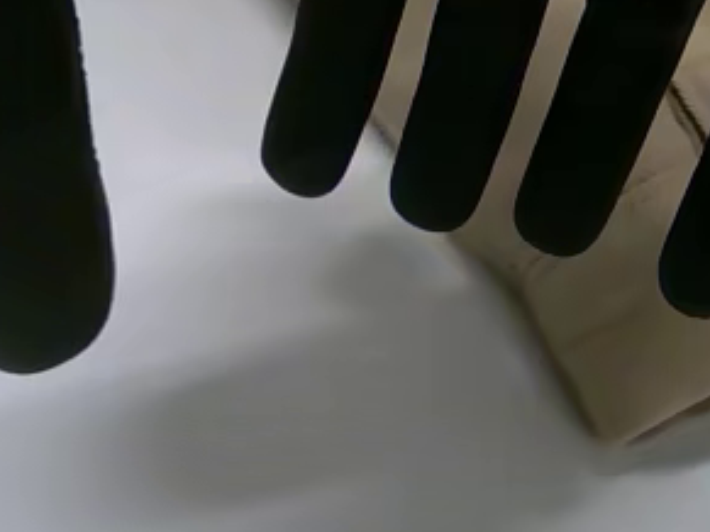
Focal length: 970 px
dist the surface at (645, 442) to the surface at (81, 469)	4.7 inches
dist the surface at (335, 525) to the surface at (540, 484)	1.8 inches
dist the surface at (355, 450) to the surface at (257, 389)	1.0 inches
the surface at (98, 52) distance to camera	9.9 inches
